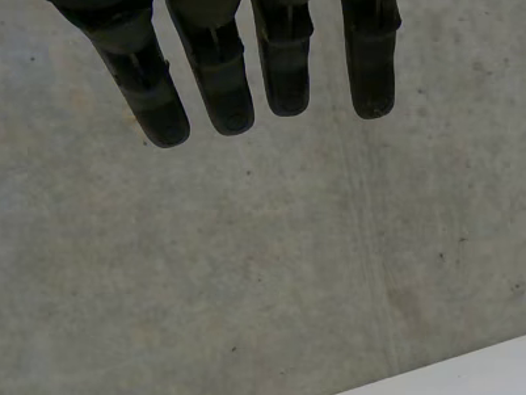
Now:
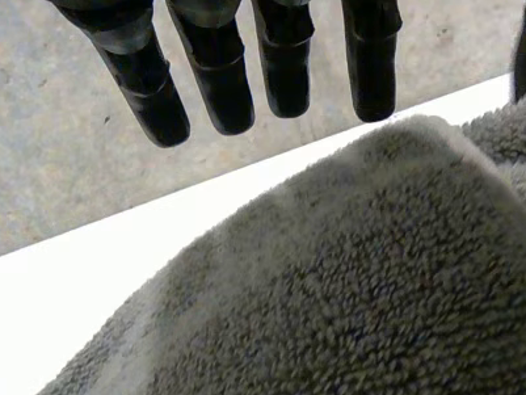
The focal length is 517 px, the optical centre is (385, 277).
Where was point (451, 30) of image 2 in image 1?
[523, 286]
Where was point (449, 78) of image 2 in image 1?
[518, 323]
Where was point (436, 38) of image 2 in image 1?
[510, 292]
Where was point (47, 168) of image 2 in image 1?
[178, 388]
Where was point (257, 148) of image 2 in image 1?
[351, 377]
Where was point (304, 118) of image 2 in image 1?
[394, 354]
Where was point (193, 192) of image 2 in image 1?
out of view
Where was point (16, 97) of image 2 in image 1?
[168, 331]
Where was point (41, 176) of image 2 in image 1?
[171, 394]
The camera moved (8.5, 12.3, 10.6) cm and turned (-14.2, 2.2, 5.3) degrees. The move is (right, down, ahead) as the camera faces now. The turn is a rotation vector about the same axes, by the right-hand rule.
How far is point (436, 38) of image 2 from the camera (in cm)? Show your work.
Same point in image 1: (510, 292)
Lens distortion: small
With the camera's turn undone = (510, 292) rotated by (14.2, -2.2, -5.3) degrees = (487, 152)
Parallax in y = 152 - 38 = 114 px
Pixels from centre = 152 - 277 = -125 px
Depth = (focal length * move down - pixels from centre * move ahead) / parallax = (517 * 12.3 - (-125) * 10.6) / 114 = (6359.1 - (-1325)) / 114 = 7684.1 / 114 = 67.4 cm
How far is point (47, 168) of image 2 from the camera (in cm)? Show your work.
Same point in image 1: (178, 388)
Lens distortion: small
With the camera's turn undone = (178, 388) rotated by (14.2, -2.2, -5.3) degrees = (166, 278)
Parallax in x = 166 - 47 = 119 px
Pixels from centre = 166 - 385 = -219 px
Depth = (focal length * move right - pixels from centre * move ahead) / parallax = (517 * 8.5 - (-219) * 10.6) / 119 = (4394.5 - (-2321.4)) / 119 = 6715.9 / 119 = 56.4 cm
